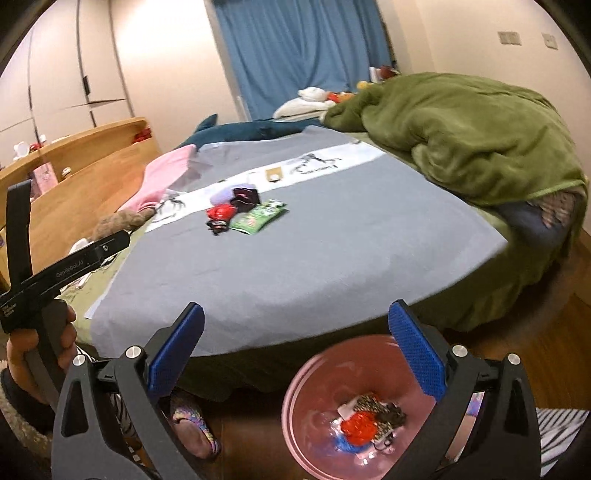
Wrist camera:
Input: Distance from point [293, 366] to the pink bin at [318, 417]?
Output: As the crow flies, the pink bin at [318, 417] to point [293, 366] is 14.6 centimetres.
